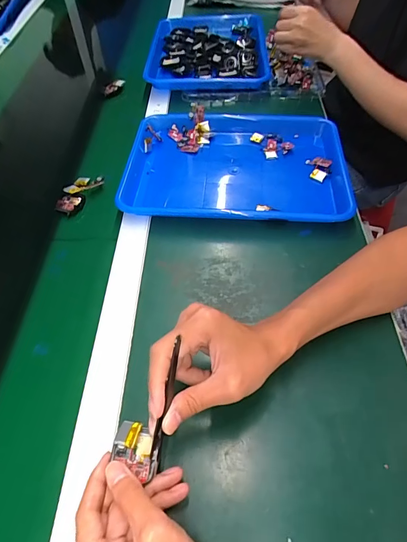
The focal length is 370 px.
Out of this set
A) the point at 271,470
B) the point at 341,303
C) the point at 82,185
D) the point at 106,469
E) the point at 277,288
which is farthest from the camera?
the point at 82,185

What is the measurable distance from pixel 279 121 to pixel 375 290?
36.9 cm

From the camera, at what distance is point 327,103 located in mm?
707

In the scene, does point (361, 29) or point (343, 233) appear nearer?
point (343, 233)

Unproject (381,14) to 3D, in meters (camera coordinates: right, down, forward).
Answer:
(0.348, -0.502, 0.715)

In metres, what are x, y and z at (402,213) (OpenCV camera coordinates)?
(0.827, -0.238, 1.521)

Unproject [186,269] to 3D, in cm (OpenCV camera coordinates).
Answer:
(-2.2, -0.1, 47.2)

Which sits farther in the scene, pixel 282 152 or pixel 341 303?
pixel 282 152

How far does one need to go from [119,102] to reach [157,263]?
0.438 m

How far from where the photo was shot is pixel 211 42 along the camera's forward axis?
807mm

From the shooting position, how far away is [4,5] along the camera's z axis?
103.4cm

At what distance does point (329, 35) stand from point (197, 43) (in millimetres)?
317

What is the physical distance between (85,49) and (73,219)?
133.8cm

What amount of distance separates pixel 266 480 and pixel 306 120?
0.542 m

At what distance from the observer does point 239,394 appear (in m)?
0.294

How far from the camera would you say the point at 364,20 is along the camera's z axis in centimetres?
76.0

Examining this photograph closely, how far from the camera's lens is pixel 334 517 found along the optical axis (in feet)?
1.002

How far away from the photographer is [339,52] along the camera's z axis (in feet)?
2.082

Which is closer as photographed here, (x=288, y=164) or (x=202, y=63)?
(x=288, y=164)

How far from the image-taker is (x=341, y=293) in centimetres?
36.7

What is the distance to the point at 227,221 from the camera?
20.62 inches

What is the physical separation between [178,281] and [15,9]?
1.083 meters

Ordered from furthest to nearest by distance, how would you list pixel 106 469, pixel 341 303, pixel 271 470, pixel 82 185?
pixel 82 185
pixel 341 303
pixel 271 470
pixel 106 469
